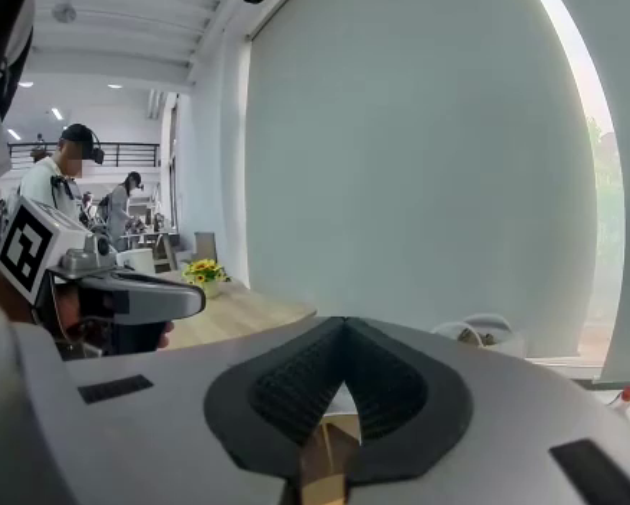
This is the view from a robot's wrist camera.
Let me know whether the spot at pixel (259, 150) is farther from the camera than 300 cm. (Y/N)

N.

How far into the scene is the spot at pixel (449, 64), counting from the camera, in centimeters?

44.8

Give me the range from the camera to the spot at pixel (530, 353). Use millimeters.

500

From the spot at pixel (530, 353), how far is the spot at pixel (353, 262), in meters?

0.747

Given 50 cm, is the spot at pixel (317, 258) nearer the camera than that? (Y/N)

N.

